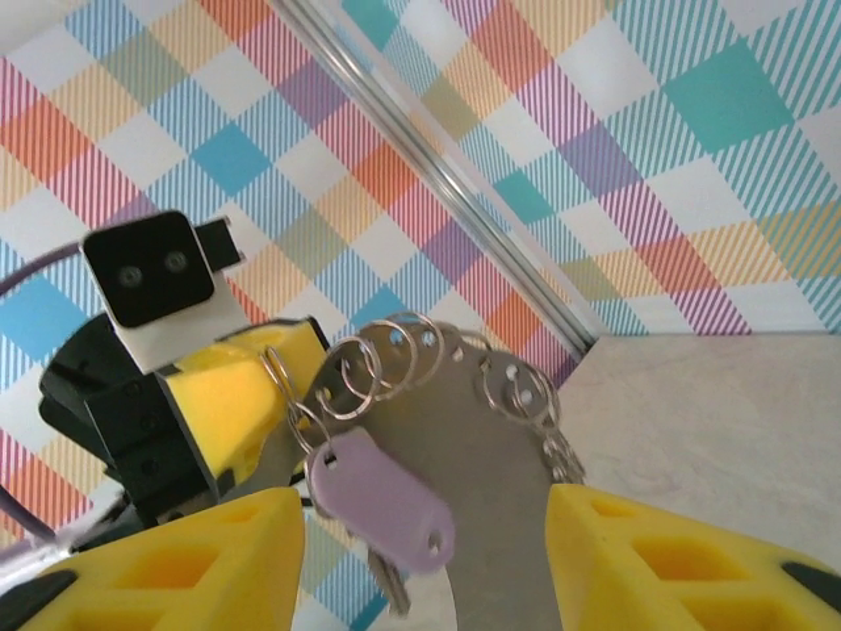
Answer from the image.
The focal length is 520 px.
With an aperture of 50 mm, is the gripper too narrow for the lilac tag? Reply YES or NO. NO
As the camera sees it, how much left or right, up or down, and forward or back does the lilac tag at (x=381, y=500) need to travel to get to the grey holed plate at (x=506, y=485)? 35 mm right, 0 mm up and 11 mm forward
